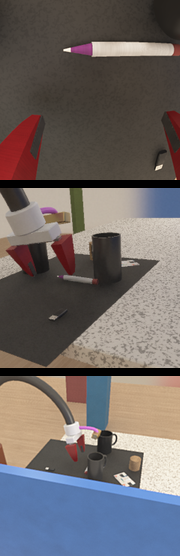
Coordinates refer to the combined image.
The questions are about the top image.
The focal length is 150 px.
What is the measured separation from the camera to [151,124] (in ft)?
0.553

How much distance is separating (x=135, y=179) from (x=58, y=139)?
0.497 ft

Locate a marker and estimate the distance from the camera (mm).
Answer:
(127, 49), 119 mm

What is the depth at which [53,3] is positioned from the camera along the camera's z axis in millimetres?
109

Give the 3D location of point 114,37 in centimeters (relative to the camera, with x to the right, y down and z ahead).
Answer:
(2.3, -4.6, 12.7)

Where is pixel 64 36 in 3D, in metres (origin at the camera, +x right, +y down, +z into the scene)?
(-0.022, -0.045, 0.121)

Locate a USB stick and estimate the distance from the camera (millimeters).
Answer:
(160, 159), 188 millimeters

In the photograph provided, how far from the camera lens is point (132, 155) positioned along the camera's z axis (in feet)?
0.603

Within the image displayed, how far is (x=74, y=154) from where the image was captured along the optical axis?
168mm

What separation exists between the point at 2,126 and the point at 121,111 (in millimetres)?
132

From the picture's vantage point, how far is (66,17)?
11.5 centimetres

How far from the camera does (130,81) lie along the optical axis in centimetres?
14.4

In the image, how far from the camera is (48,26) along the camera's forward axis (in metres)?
0.116

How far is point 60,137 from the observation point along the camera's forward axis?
0.157 m

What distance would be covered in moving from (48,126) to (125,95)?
0.086m
